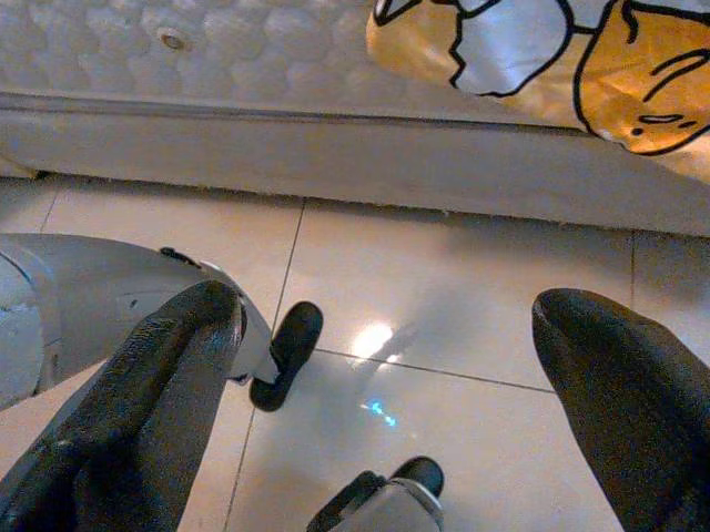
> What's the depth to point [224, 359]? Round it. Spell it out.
nine centimetres
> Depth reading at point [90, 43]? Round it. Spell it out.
fifty-one centimetres
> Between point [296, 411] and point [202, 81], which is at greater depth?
point [296, 411]
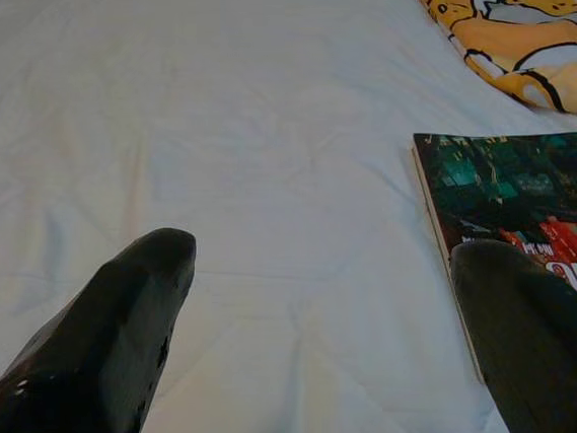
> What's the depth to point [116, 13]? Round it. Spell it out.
sixty-three centimetres
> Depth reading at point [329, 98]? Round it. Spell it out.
forty-three centimetres
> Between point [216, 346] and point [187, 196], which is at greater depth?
point [187, 196]
